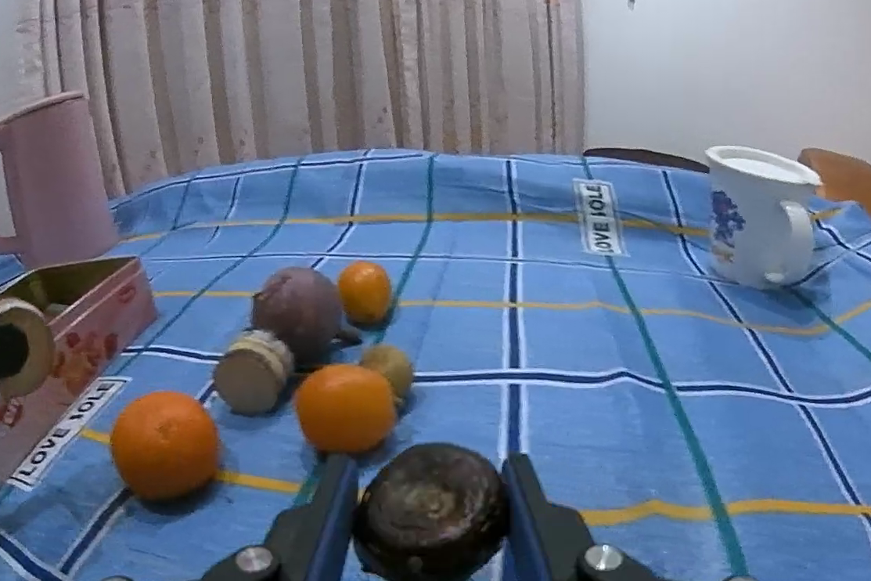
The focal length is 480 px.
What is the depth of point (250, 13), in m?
1.063
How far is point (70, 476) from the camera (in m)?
0.174
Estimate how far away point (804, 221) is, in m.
0.245
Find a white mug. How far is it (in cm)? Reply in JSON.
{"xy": [757, 228], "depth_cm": 28.4}
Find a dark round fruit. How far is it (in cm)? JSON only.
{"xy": [432, 515], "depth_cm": 10.1}
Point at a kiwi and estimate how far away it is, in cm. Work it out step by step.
Position in the image: (389, 365)
Edges: (368, 346), (411, 388)
Size in the image = sqrt((411 - 368)^2 + (388 - 346)^2) = 60 px
Actual size: about 2.7 cm
Depth = focal length * actual size / size in the image = 480 * 2.7 / 60 = 21.6 cm
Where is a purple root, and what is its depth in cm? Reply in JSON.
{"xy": [296, 304], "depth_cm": 22.6}
